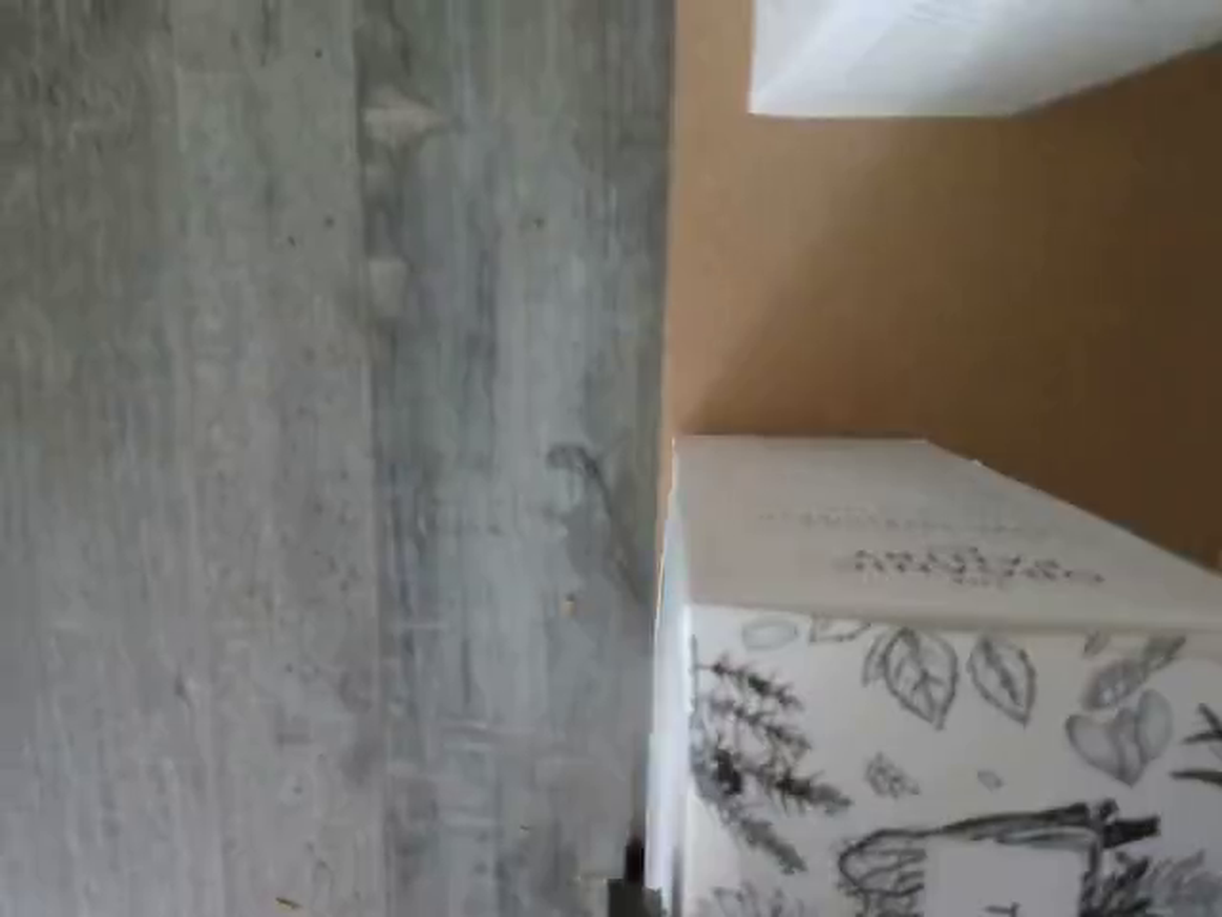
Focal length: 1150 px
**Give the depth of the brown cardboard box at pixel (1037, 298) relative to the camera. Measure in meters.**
0.293

